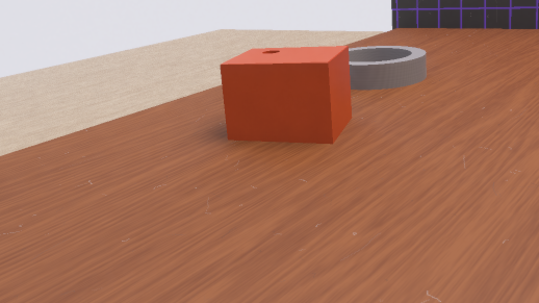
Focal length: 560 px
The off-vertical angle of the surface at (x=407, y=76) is 0°.
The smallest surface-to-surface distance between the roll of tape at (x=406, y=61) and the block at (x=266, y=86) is 0.090 metres.
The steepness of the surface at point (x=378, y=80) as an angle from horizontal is 90°.
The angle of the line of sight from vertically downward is 71°.
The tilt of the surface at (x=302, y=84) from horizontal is 90°.
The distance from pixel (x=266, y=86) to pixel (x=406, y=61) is 0.187 metres.
